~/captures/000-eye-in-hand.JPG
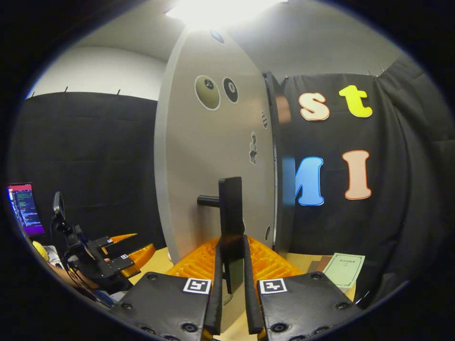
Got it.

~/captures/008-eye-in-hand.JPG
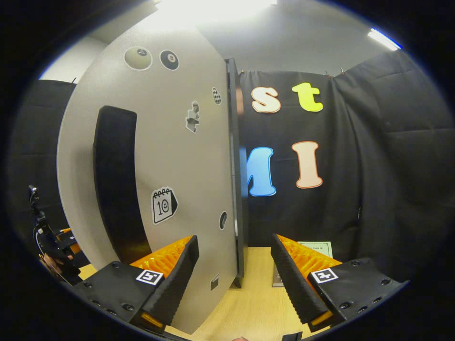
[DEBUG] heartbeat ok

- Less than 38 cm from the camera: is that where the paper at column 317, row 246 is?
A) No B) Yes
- A) No
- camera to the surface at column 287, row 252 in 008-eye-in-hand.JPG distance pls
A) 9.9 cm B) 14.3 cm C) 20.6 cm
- A) 9.9 cm
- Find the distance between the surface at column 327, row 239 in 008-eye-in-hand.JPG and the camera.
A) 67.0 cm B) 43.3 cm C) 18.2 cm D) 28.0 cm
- A) 67.0 cm
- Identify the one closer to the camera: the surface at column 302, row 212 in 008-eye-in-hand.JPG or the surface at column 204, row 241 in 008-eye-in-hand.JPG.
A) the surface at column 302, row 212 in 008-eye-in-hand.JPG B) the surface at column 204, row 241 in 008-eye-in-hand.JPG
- B) the surface at column 204, row 241 in 008-eye-in-hand.JPG
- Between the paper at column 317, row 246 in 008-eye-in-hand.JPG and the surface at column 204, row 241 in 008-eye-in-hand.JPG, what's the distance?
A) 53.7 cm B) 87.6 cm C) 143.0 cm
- A) 53.7 cm
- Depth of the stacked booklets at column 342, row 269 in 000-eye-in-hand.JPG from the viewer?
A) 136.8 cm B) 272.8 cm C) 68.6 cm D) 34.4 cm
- D) 34.4 cm
